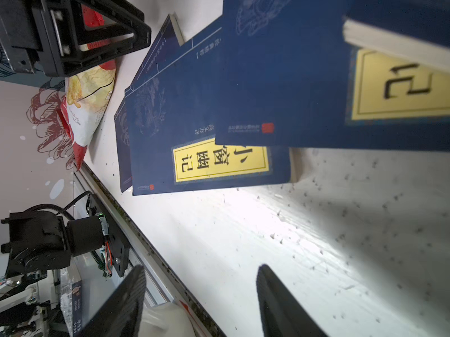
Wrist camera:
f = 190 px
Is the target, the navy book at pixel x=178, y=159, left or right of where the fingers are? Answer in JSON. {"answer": "left"}
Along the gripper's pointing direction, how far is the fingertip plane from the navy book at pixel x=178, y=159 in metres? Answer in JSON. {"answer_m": 0.103}
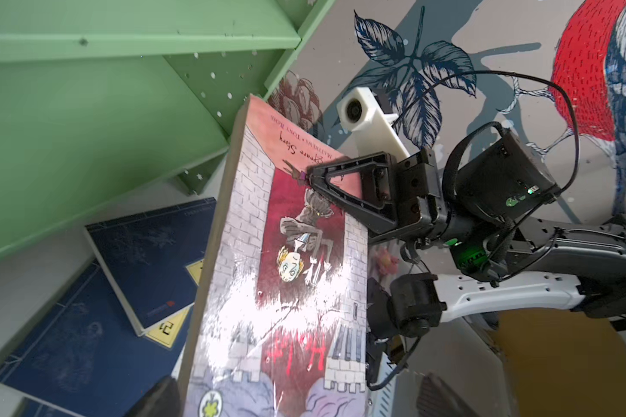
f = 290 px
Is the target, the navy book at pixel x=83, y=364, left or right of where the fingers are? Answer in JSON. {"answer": "left"}
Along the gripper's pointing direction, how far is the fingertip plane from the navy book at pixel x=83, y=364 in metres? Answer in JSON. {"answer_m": 0.120}
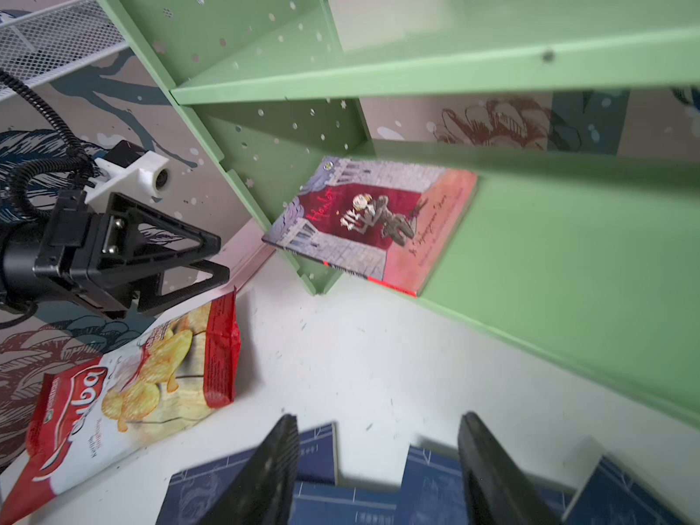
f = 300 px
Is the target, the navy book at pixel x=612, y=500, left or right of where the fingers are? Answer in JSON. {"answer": "right"}
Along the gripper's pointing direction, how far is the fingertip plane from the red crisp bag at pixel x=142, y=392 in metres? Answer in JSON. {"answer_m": 0.174}
